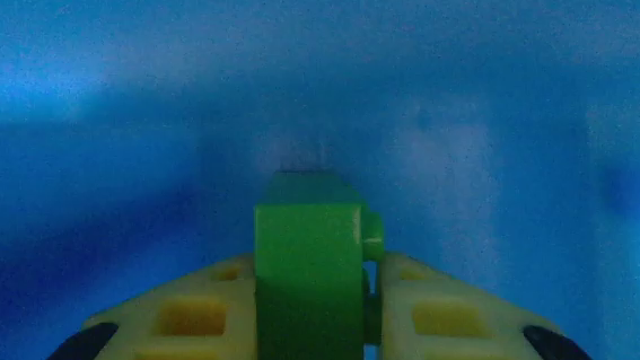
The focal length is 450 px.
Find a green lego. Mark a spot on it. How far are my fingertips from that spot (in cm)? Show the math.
Where the fingertips would meet: at (320, 276), depth ≈ 9.4 cm
Green lego: at (317, 230), depth ≈ 7.7 cm
Forward = object depth − fingertip depth = 7.7 − 9.4 = -1.7 cm
Right of the fingertips ≈ -0.1 cm
Down from the fingertips ≈ -1.4 cm
Straight-line distance = √(forward² + right² + down²) = √((-1.7)² + (-0.1)² + (-1.4)²) = 2.2 cm
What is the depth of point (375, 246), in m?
0.081
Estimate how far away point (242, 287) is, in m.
0.074
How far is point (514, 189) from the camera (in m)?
0.134
